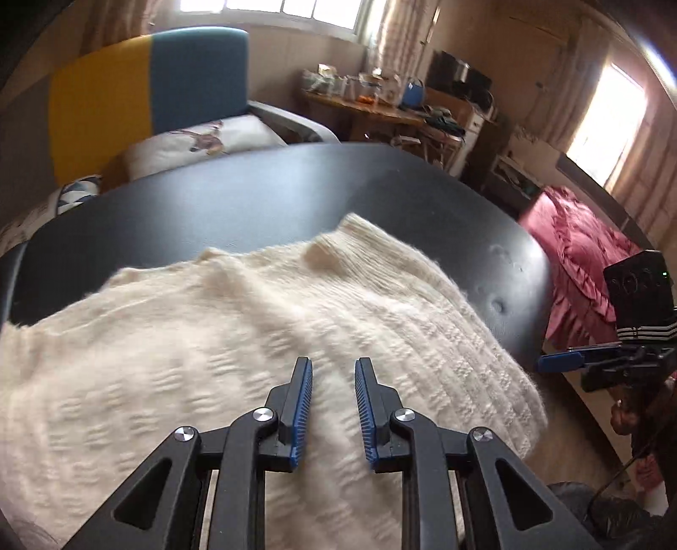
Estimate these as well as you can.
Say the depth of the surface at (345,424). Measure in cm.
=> About 11.3 cm.
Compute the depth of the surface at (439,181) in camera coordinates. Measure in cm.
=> Around 51.0 cm.
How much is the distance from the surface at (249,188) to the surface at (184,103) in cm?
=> approx 68.2 cm
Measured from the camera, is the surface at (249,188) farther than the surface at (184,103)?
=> no
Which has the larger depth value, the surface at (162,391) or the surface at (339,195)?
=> The surface at (339,195), by depth.
